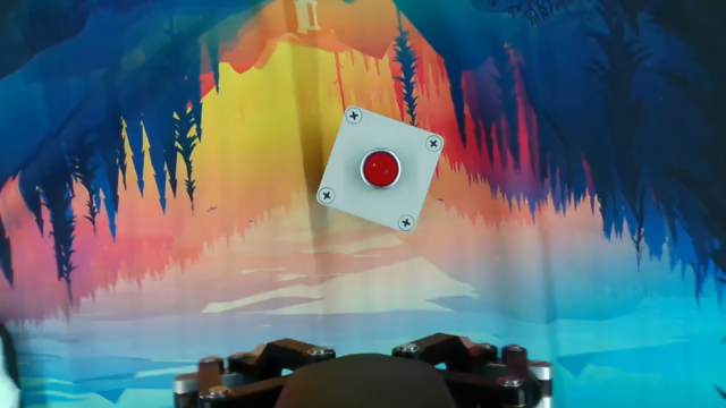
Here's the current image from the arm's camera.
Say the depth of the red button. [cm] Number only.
34.9
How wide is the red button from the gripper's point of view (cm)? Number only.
2.6
